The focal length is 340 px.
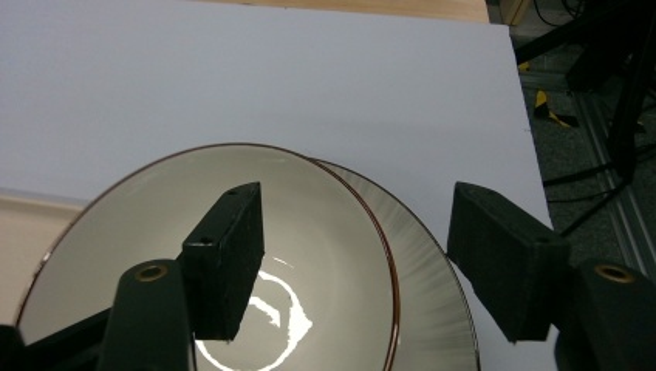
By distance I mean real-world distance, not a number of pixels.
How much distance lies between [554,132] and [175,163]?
115.4 cm

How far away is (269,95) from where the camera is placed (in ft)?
0.816

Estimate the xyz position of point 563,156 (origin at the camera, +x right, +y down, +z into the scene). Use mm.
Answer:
(679, -81, 958)

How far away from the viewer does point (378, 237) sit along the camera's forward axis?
0.110 m

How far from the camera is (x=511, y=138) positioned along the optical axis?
22.4 cm

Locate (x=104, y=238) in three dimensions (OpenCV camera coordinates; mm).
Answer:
(-81, 19, 121)

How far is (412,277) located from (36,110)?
0.933 ft

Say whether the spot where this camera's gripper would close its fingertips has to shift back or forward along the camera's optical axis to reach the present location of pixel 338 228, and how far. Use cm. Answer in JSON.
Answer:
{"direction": "forward", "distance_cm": 2.5}

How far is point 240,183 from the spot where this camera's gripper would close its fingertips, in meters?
0.054

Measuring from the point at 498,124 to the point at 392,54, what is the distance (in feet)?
0.330

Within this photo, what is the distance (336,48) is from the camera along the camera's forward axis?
277 mm

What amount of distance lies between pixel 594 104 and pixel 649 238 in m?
0.445

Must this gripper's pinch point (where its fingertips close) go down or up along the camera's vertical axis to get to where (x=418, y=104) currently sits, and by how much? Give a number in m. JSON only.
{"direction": "up", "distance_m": 0.065}

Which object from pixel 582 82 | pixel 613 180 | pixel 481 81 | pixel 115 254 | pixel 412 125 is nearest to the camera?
pixel 115 254

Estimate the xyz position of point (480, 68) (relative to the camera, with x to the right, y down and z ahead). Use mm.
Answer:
(120, -91, 262)

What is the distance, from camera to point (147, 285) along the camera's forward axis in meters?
0.062

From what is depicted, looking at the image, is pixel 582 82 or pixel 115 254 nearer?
pixel 115 254

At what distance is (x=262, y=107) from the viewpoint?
9.53 inches

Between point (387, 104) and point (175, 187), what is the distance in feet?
0.531

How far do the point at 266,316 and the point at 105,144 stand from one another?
0.547 feet

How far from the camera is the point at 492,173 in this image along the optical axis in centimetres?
20.9

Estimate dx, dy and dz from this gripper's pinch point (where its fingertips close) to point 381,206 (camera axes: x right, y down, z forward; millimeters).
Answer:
(19, 4, 60)

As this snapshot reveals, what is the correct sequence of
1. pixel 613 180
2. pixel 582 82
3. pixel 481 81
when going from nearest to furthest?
pixel 481 81
pixel 613 180
pixel 582 82

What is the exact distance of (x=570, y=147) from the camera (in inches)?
38.31

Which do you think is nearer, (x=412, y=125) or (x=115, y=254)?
(x=115, y=254)

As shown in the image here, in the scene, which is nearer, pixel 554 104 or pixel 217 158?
pixel 217 158

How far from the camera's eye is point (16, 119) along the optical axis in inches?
9.42
